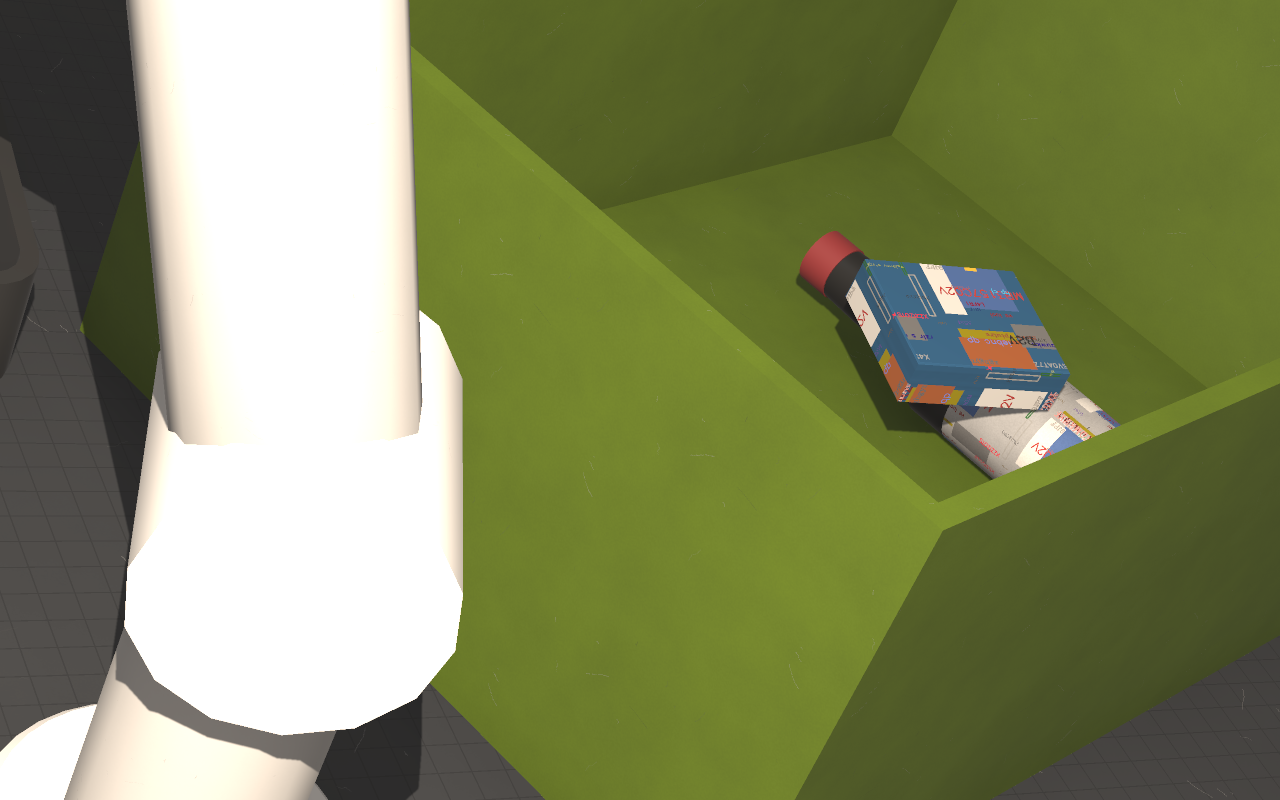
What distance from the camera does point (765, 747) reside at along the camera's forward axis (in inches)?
40.93

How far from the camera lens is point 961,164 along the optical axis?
1647 mm

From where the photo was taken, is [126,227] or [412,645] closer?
[412,645]

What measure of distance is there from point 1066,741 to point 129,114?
54.4cm

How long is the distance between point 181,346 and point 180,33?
10.9 centimetres

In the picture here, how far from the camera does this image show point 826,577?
3.290ft

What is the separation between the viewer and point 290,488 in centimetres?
83.3

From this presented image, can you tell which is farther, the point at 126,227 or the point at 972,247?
the point at 972,247

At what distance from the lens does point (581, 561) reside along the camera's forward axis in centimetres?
108.0

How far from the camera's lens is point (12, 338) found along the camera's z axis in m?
1.194

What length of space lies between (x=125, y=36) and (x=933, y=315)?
43.8 cm

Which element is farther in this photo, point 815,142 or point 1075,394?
point 815,142

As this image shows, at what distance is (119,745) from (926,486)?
0.558 m

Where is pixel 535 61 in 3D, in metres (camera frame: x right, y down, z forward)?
(-0.049, -0.160, 1.353)

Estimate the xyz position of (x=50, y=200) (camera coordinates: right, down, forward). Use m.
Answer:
(-0.272, -0.092, 1.321)

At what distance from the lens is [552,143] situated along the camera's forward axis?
1.411m

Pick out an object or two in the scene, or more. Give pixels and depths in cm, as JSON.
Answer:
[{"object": "box", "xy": [956, 335], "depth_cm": 134.9}]

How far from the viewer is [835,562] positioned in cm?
99.9
